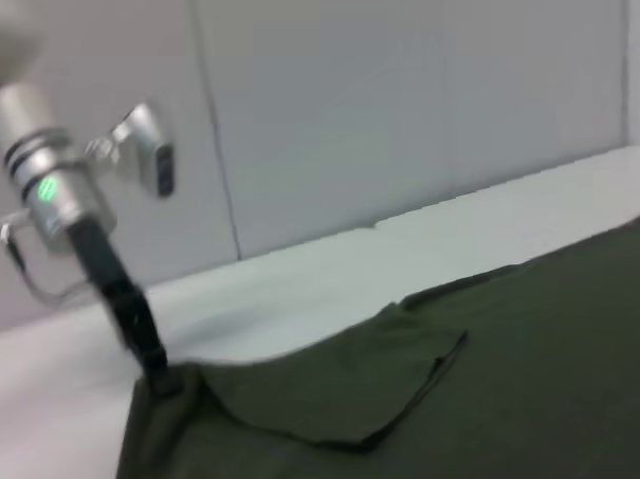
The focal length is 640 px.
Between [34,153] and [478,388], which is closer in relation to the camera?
[478,388]

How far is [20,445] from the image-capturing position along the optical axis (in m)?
0.51

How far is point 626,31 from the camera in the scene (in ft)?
3.79

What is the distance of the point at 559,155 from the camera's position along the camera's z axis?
3.815 feet

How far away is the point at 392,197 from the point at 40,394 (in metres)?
0.60

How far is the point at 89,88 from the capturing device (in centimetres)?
78.8

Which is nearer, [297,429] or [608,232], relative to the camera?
[297,429]

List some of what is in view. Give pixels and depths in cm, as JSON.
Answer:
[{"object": "pale wall", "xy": [405, 95], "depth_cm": 99.1}]

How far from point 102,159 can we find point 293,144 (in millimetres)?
354

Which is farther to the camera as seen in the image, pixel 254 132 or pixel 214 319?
pixel 254 132

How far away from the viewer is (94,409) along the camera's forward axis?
1.794ft

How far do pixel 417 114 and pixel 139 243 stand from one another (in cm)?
46.7

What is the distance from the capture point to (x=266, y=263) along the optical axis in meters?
0.87

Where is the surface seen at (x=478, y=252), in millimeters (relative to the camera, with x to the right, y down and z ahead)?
(191, 15, 771)

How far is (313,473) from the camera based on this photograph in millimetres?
399

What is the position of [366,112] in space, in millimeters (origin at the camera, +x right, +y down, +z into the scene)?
(70, -191, 965)

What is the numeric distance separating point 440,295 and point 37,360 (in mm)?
423

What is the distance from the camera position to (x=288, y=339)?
613mm
